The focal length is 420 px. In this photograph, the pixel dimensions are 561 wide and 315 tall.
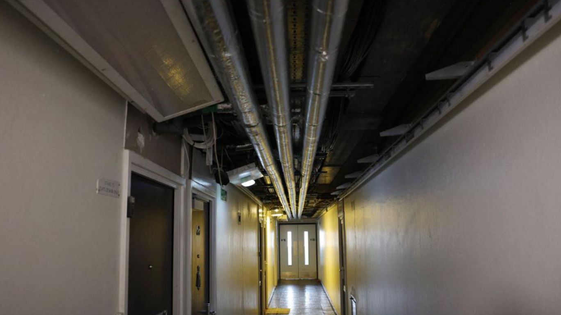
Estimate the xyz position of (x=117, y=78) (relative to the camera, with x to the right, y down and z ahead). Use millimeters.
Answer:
(-611, -298, 1572)

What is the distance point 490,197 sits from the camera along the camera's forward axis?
1679 millimetres

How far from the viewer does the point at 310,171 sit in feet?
13.5

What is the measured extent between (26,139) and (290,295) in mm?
12105

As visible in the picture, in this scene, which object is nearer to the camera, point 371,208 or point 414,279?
point 414,279

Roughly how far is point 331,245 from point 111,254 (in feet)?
29.7

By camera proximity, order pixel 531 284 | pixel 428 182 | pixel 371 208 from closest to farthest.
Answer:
pixel 531 284, pixel 428 182, pixel 371 208

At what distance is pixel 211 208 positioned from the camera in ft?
13.3

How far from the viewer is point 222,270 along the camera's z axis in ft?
14.4

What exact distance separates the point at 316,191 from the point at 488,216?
7.89m

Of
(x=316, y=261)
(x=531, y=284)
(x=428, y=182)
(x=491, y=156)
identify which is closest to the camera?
(x=531, y=284)

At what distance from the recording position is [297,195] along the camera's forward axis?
749 centimetres

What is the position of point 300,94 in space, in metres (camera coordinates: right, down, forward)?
(0.12, -0.38, 2.54)

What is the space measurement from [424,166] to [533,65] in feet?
4.30

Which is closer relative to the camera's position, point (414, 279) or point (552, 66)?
point (552, 66)

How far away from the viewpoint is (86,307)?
5.31ft

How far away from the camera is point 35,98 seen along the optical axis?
1307 mm

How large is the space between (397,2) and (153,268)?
196 cm

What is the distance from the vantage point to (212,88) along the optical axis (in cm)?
195

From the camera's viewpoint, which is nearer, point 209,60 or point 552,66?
point 552,66

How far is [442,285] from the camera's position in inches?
90.6

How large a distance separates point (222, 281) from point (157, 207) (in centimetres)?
207

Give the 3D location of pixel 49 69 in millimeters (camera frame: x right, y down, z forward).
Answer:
(-761, -289, 1382)
